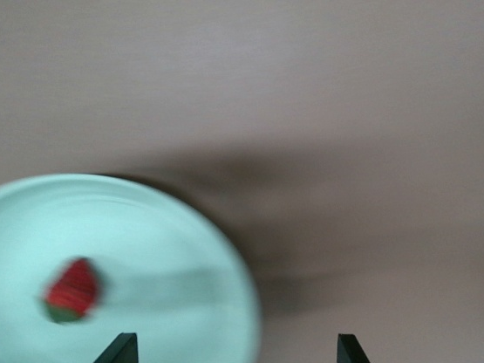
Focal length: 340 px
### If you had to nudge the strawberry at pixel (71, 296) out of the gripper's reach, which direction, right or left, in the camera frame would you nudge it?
Left

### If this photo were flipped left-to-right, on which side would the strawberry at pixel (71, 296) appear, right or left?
Right

